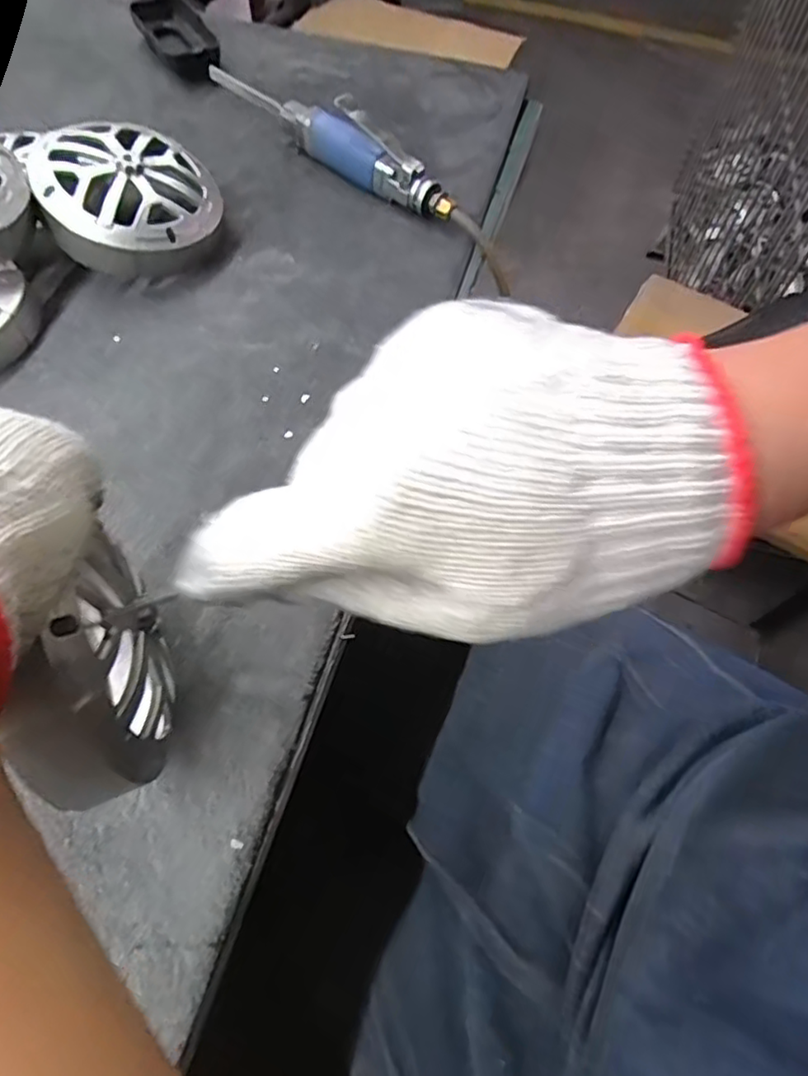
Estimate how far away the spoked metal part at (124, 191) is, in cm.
42.5
